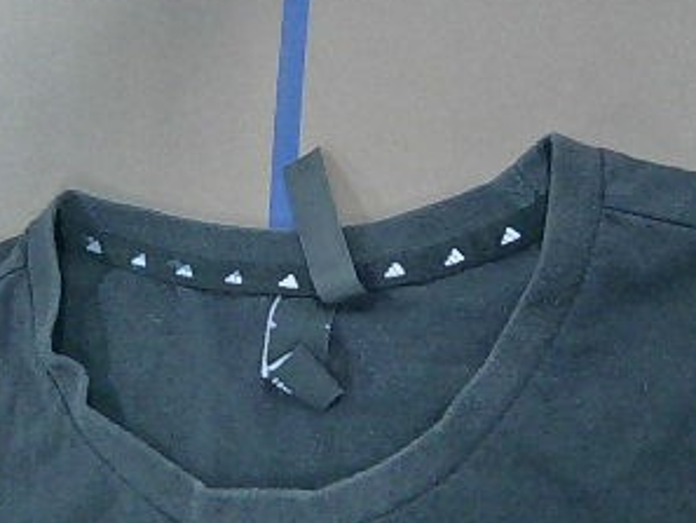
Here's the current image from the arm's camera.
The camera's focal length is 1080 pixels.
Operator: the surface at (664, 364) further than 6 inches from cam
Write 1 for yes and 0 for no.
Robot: 1
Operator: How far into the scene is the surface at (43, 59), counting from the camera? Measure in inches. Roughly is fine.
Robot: 17
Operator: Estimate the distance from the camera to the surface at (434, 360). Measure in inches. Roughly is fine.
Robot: 14
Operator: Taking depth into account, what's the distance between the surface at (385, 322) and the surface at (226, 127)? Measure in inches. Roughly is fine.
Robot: 4
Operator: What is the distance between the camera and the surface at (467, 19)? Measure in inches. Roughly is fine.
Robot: 14
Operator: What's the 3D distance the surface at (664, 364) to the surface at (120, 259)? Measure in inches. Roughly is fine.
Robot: 8
